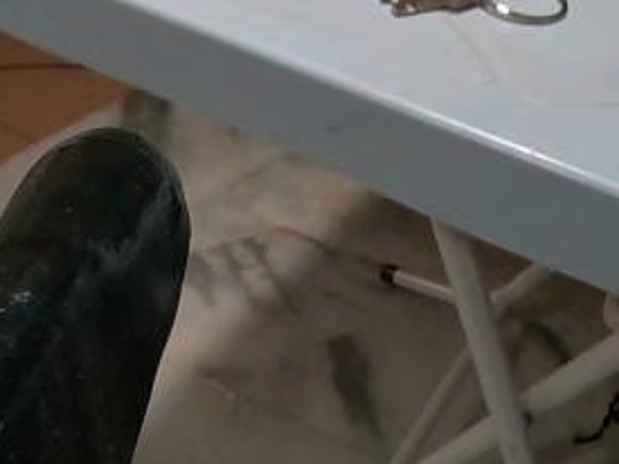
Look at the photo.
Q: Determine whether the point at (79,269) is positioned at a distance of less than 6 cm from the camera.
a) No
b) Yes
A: a
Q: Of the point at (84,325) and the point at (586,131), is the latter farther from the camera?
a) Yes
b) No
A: a
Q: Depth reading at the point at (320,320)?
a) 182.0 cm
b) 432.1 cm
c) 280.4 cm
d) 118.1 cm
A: d
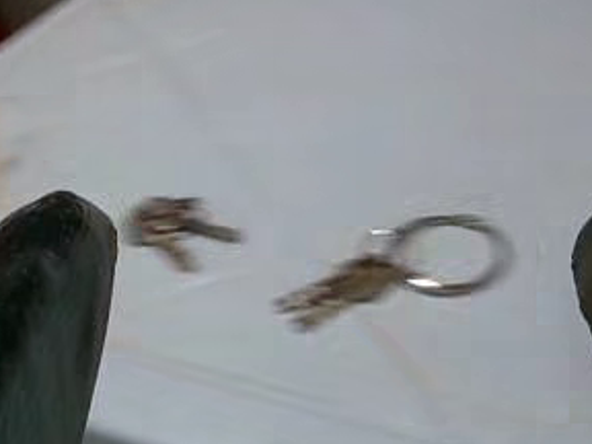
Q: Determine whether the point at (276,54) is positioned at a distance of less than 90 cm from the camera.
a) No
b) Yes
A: b
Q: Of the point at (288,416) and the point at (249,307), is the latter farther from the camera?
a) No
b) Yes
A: b
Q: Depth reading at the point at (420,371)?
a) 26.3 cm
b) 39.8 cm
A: a
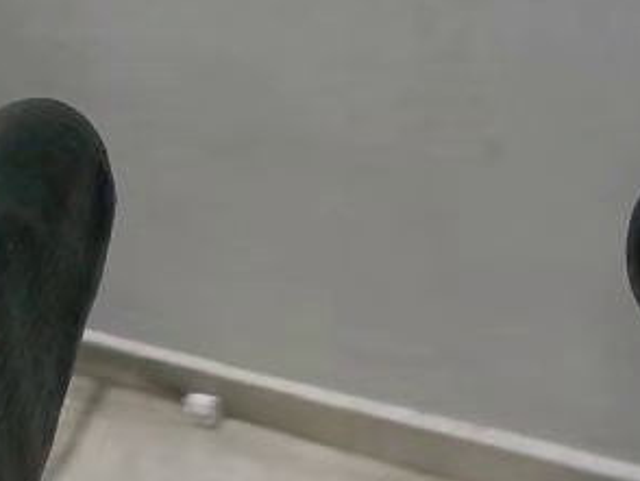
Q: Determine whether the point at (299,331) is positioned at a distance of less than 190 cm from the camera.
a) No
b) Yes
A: b
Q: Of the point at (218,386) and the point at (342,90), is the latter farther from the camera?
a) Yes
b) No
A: b
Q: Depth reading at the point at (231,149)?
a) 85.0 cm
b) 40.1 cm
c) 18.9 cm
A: a
